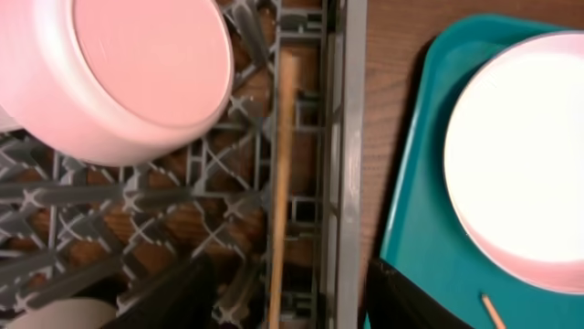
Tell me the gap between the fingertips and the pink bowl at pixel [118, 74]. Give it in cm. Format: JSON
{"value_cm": 10.9}
